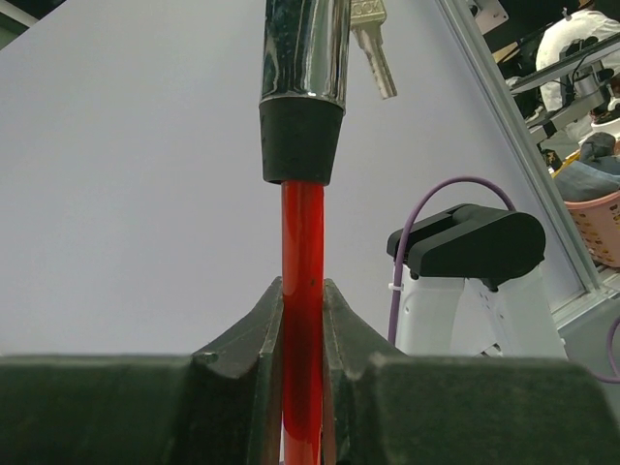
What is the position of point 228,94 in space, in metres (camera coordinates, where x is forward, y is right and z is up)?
(0.618, -0.139, 0.237)

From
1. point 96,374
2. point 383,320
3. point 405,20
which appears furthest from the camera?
point 383,320

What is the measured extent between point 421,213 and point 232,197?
34.5 cm

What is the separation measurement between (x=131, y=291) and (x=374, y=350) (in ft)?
2.295

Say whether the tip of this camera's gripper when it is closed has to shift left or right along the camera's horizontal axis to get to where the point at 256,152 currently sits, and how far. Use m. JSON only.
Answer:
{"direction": "left", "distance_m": 0.093}

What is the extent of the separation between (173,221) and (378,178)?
0.369 meters

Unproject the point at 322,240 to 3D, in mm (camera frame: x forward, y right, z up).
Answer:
(110, 3, -1)

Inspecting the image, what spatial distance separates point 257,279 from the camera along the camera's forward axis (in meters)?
0.701

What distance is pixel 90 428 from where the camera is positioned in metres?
0.030

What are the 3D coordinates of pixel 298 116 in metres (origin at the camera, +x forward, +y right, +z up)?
(0.100, -0.004, 0.032)

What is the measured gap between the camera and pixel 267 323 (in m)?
0.096

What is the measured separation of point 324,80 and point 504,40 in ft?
2.563

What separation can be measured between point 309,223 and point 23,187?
71.9cm

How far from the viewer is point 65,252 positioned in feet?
2.158

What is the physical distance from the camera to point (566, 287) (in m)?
0.742

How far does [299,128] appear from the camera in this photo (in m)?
0.100

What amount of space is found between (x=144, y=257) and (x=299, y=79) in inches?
25.64

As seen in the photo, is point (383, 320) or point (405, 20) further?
point (383, 320)

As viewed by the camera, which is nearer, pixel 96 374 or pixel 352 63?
pixel 96 374

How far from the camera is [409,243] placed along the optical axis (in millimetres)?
381

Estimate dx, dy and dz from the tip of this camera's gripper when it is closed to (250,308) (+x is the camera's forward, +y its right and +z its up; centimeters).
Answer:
(56.2, -11.4, -11.4)

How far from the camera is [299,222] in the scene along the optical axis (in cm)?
10.6

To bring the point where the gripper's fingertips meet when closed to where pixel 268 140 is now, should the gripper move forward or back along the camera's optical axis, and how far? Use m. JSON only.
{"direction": "back", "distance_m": 0.045}

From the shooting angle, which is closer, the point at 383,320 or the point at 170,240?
the point at 170,240

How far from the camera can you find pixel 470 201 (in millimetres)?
694

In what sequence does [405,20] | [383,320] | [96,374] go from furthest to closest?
[383,320]
[405,20]
[96,374]

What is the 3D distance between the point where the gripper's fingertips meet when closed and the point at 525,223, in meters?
0.282
